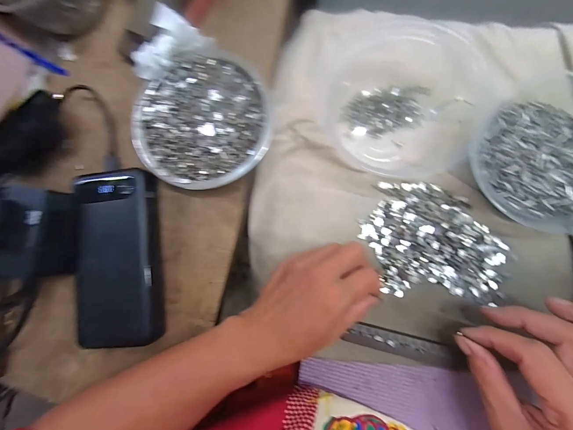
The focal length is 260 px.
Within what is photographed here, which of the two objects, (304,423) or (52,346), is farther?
(52,346)

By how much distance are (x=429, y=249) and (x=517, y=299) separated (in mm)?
84

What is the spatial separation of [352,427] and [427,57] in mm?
355

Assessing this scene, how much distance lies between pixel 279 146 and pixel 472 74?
20.6 centimetres

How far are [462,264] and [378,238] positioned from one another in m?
0.075

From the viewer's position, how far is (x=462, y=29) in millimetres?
266

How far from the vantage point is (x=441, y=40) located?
0.267 meters

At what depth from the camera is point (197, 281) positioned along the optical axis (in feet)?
0.789

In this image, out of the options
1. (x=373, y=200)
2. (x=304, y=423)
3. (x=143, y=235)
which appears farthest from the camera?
(x=373, y=200)

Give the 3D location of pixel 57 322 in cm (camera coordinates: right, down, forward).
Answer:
(-22.7, 10.7, 25.5)

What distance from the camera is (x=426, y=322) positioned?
23.4cm

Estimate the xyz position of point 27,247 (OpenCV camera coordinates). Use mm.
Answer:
(-218, 28, 217)

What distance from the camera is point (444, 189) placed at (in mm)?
247

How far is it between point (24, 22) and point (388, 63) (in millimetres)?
361

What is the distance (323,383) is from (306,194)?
0.594 ft

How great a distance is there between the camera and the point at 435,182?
25.0 cm

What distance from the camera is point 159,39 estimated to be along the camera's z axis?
0.737 feet

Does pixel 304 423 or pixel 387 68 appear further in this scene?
pixel 387 68

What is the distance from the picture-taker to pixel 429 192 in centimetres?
25.0

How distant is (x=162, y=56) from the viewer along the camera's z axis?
0.225 m

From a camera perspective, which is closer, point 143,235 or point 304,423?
point 304,423

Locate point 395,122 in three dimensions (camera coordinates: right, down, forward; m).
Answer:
(0.110, -0.093, 0.260)

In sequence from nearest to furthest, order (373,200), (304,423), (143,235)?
(304,423), (143,235), (373,200)
